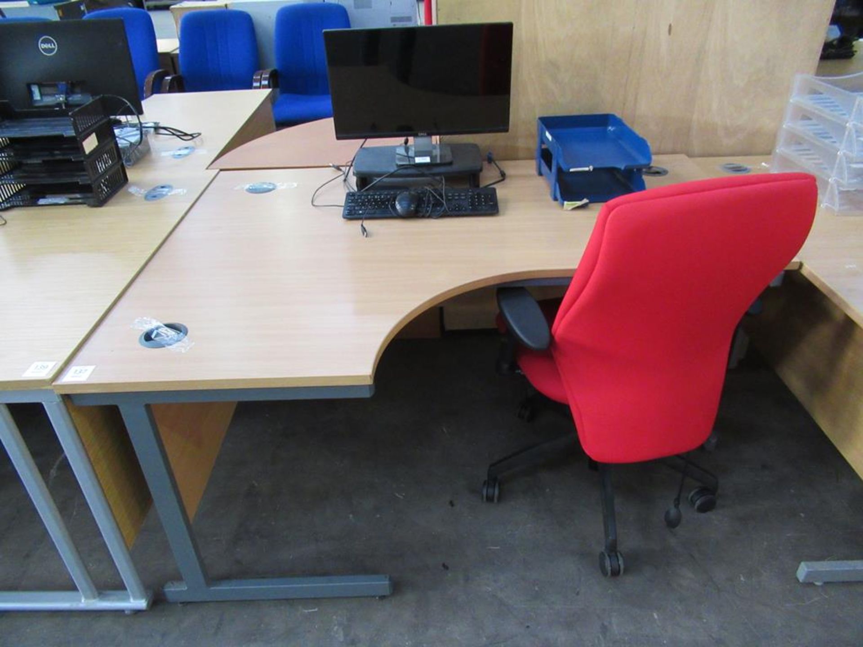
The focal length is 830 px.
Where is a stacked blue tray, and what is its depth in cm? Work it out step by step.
Position in the image: (590, 157)
Edge pixels: (537, 148), (649, 166)
Span in pixels = sqrt((649 - 537)^2 + (166 - 148)^2) = 113 px
True span: about 33.7 cm
Distance = focal length * true span / span in pixels = 830 * 33.7 / 113 = 247.5 cm
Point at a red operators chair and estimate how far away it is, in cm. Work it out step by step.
Position in the image: (655, 325)
Edge pixels: (496, 498), (748, 177)
Span in pixels = sqrt((748 - 496)^2 + (498 - 177)^2) = 408 px
True span: about 90.7 cm
Distance = focal length * true span / span in pixels = 830 * 90.7 / 408 = 184.5 cm
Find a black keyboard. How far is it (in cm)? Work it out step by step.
Position in the image: (423, 204)
Edge pixels: (345, 205), (496, 200)
Span in pixels = sqrt((496 - 345)^2 + (205 - 200)^2) = 151 px
True span: about 43.2 cm
Distance = focal length * true span / span in pixels = 830 * 43.2 / 151 = 237.5 cm
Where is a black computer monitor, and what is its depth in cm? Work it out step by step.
Position in the image: (420, 83)
Edge pixels: (331, 86), (510, 76)
Span in pixels = sqrt((510 - 331)^2 + (86 - 76)^2) = 179 px
True span: about 51.7 cm
Distance = focal length * true span / span in pixels = 830 * 51.7 / 179 = 239.7 cm
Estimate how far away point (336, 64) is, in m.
2.361
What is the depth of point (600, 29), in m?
2.517
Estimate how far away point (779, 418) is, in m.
2.715
